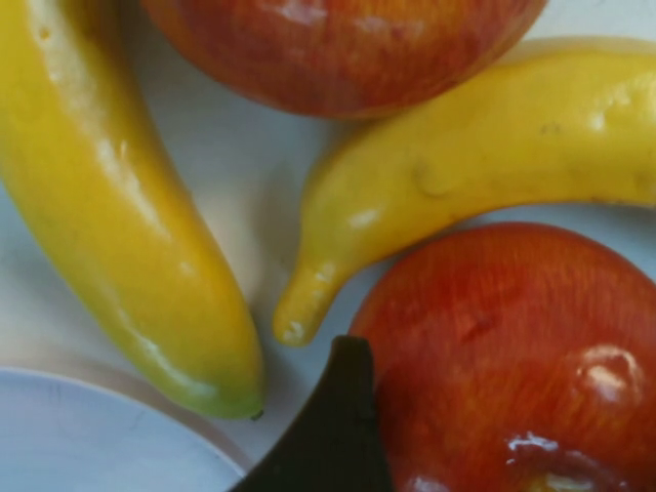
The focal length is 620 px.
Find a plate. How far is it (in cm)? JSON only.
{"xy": [74, 436], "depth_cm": 19.5}
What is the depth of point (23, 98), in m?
0.13
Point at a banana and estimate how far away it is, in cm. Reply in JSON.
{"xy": [96, 190], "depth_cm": 13.4}
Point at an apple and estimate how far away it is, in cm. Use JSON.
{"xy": [508, 332], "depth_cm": 10.5}
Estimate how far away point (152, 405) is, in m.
0.19
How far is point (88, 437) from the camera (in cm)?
19.5
